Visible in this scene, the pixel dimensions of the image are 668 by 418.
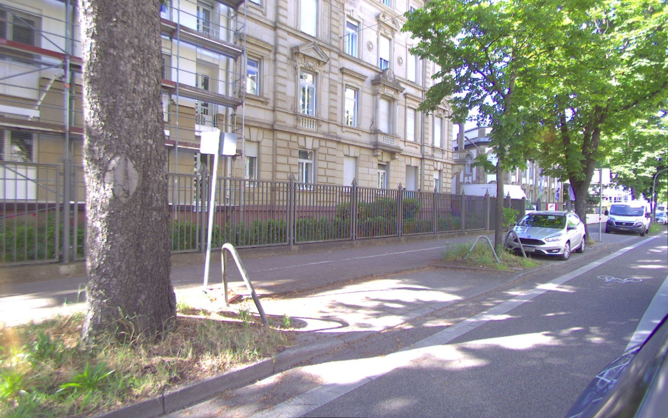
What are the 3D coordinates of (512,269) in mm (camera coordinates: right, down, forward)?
(4340, 1480, 8204)

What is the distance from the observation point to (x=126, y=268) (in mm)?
6886

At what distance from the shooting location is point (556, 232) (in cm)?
1078

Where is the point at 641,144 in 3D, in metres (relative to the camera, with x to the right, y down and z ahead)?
(23.59, -4.37, 26.08)

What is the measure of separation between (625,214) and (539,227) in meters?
17.7

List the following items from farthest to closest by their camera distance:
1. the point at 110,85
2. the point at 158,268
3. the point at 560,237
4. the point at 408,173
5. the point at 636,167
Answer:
the point at 636,167, the point at 408,173, the point at 560,237, the point at 158,268, the point at 110,85

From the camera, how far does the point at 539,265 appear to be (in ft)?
29.3

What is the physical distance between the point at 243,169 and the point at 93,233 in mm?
11197

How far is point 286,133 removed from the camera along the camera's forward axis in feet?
54.0

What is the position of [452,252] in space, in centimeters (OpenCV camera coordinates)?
(379, 139, 1060)

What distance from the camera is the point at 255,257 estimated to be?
8.69 meters

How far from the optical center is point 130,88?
301cm

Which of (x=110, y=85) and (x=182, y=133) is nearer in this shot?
(x=110, y=85)

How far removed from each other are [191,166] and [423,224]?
385 inches

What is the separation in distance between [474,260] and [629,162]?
26.8 meters

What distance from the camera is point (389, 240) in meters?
12.5

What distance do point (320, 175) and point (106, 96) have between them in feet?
49.3

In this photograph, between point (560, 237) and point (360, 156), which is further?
point (360, 156)

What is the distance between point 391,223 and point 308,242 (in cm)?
368

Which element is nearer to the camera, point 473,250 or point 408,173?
point 473,250

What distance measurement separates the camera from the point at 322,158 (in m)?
18.0

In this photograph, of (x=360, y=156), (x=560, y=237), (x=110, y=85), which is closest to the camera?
(x=110, y=85)

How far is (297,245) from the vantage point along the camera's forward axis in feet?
32.0
